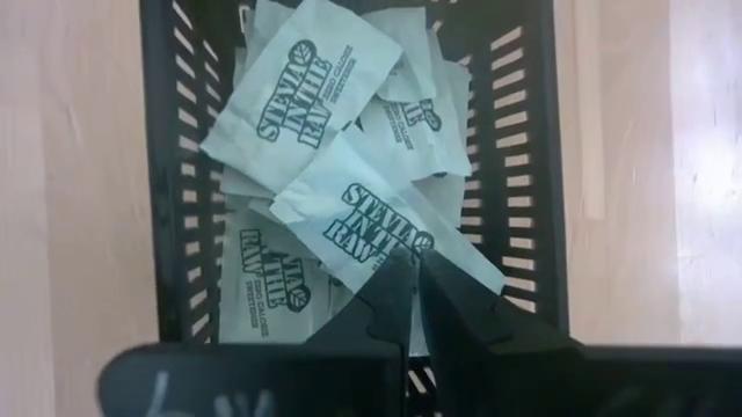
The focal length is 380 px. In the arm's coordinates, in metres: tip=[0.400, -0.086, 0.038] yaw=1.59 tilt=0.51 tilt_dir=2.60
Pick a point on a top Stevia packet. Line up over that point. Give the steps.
Top Stevia packet: pixel (383, 226)
Spot straight below the gripper: (365, 260)
Error right in the image ≈ -0.007 m, ignoring height (the point only appears right of the landing spot because of the viewpoint)
Error up in the image ≈ 0.013 m
Image right, in the arm's axes = (cos(yaw), sin(yaw)) = (cos(1.59), sin(1.59)) = (-0.019, 1.000)
Image up, in the arm's axes = (-sin(yaw), cos(yaw)) = (-1.000, -0.019)
Move = error right * image right + error up * image up = -0.007 * (-0.019, 1.000) + 0.013 * (-1.000, -0.019) = (-0.013, -0.007) m
New position = tip + move = (0.400, -0.086) + (-0.013, -0.007) = (0.387, -0.093) m
Length of the move = sqrt((-0.013)^2 + (-0.007)^2) = 0.015 m
Lined up before the move (within 0.02 m)? 0.015 < 0.02, so yes
